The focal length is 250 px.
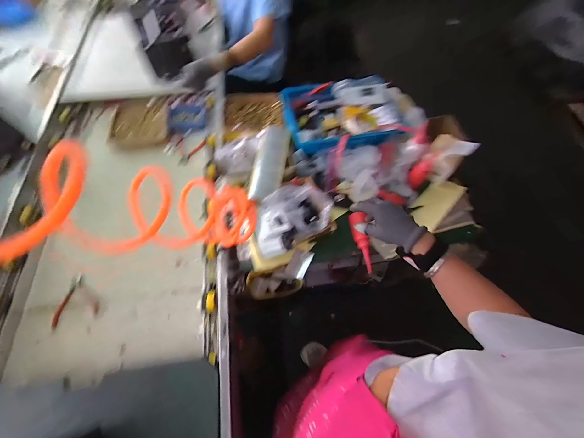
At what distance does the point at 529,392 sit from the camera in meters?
0.206

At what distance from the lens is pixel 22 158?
79.4cm

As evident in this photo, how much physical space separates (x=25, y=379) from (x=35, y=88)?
1083 millimetres

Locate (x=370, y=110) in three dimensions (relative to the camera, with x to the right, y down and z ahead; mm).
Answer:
(260, -361, 825)

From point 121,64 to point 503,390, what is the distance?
4.803 ft

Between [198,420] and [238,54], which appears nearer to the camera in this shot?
[198,420]

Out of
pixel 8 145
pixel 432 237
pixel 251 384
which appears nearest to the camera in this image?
pixel 432 237

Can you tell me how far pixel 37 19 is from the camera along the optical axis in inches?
46.80

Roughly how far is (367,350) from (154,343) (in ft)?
1.811

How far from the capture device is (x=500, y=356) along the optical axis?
0.259 metres

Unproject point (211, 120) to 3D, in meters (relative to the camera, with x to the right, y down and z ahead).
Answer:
(-0.305, -0.373, 0.941)

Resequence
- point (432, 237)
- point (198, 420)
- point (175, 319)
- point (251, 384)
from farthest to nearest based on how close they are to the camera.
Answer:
point (251, 384), point (175, 319), point (198, 420), point (432, 237)

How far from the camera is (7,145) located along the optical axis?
30.09 inches

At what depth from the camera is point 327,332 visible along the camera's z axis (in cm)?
133.6

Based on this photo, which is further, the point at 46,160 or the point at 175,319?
the point at 46,160

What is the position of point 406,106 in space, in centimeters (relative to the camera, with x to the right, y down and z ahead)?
(43.3, -42.5, 94.1)

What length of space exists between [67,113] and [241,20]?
76.4 centimetres

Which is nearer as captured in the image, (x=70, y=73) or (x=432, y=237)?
(x=432, y=237)

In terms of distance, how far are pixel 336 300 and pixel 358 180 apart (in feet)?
2.577

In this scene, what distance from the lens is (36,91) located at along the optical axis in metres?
1.007

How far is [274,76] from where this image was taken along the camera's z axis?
118.8 centimetres

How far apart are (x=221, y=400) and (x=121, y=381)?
0.213 m

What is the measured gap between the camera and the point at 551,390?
7.75 inches
